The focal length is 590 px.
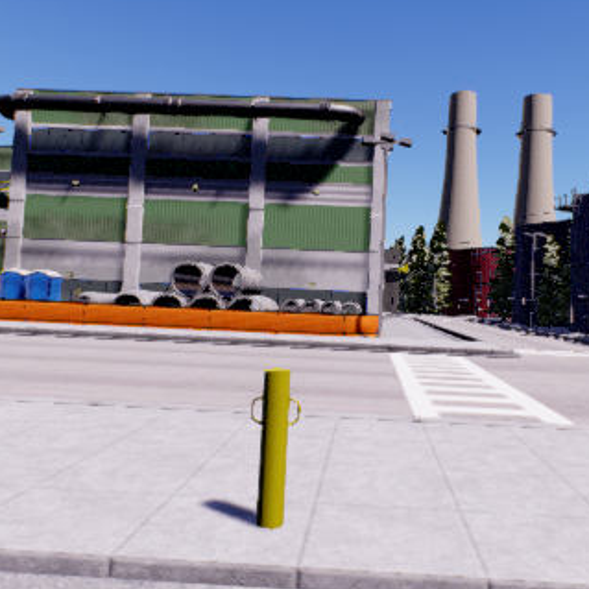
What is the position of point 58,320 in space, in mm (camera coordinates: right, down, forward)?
(-11604, 1166, 30798)

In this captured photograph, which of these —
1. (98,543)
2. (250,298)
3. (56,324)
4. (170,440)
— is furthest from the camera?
(250,298)

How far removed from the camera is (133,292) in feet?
111

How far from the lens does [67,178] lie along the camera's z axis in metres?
40.6

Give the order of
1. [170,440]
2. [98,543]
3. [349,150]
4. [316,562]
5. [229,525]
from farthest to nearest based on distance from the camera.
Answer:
[349,150], [170,440], [229,525], [98,543], [316,562]

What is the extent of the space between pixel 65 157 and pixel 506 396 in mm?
35785

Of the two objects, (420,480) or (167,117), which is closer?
(420,480)

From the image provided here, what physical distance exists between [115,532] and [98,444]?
2723 mm

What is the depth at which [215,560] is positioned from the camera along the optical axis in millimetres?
4094

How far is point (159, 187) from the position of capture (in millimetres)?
39811

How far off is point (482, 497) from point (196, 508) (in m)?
2.57

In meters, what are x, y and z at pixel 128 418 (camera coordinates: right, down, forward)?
(-2.27, 1.69, 8.57)

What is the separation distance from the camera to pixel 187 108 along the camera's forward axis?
3787cm

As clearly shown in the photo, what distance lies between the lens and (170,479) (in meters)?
5.84

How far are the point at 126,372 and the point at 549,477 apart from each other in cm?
1157

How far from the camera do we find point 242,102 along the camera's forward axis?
37454 mm

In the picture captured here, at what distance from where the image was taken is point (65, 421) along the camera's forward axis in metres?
8.24

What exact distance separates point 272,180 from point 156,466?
33914 mm

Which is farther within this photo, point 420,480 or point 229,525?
point 420,480

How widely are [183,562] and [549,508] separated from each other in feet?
10.4

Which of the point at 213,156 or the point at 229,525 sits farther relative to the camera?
the point at 213,156

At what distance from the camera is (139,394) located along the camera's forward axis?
12178mm

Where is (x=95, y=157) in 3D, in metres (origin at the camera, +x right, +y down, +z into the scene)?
(-13.08, -9.24, 40.38)
